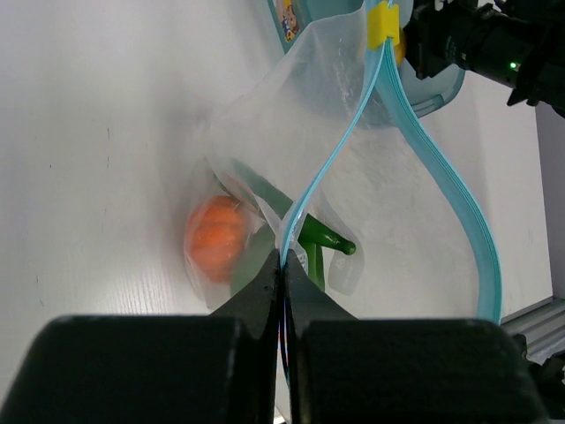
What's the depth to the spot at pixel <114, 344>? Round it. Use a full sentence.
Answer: Measured from the camera, the spot at pixel <114, 344> is 3 centimeters away.
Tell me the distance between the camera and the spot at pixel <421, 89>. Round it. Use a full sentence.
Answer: The camera is separated from the spot at pixel <421, 89> by 42 centimeters.
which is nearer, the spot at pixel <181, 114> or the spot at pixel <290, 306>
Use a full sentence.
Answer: Of the two, the spot at pixel <181, 114> and the spot at pixel <290, 306>, the one nearest the camera is the spot at pixel <290, 306>.
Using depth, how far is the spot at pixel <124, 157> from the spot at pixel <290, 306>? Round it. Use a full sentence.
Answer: The vector from the spot at pixel <124, 157> to the spot at pixel <290, 306> has a length of 28 centimeters.
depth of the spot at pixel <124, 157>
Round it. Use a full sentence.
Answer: Relative to the camera, the spot at pixel <124, 157> sits at a depth of 32 centimeters.
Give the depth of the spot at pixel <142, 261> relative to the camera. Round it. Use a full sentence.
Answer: The spot at pixel <142, 261> has a depth from the camera of 32 centimeters.
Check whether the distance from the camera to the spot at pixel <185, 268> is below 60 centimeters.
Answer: Yep
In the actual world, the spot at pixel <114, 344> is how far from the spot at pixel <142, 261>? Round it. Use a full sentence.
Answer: Taking depth into account, the spot at pixel <114, 344> and the spot at pixel <142, 261> are 31 centimeters apart.
